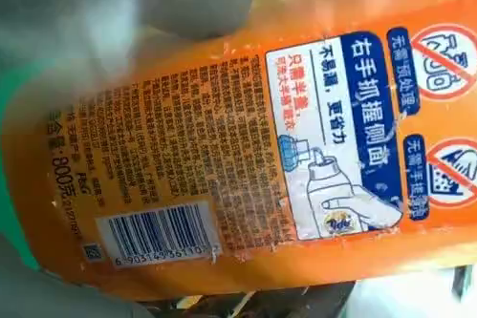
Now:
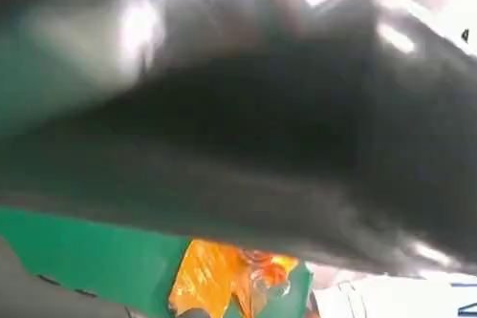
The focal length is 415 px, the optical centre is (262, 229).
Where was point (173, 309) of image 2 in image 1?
out of view
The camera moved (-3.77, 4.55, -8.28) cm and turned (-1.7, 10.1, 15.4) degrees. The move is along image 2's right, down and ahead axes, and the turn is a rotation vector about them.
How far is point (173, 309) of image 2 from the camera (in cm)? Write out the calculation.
Match in image 1: out of view, so can't triangulate
Estimated depth ≈ 46.8 cm
